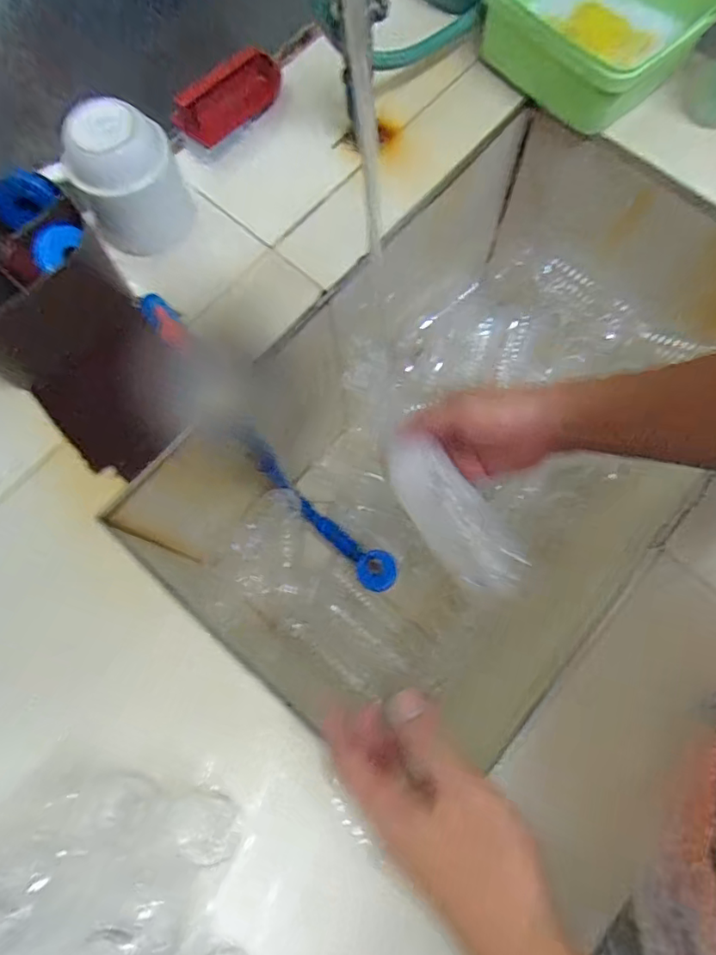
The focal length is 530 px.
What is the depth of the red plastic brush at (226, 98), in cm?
56.1
